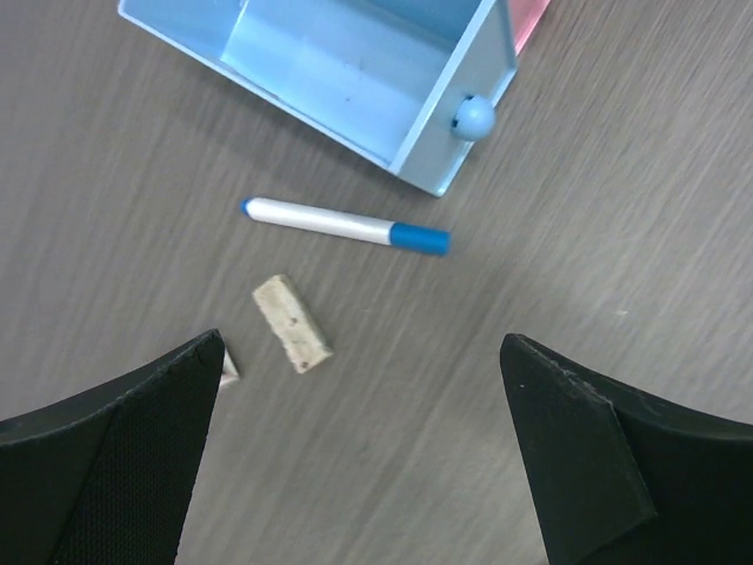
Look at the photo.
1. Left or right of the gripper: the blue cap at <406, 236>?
right
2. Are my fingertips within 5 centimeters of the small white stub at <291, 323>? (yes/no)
no
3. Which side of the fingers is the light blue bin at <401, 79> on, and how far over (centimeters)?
right: 1.7 centimeters
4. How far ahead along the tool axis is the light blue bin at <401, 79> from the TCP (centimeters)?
15.6 centimeters
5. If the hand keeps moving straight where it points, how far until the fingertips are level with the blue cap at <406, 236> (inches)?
3.4 inches
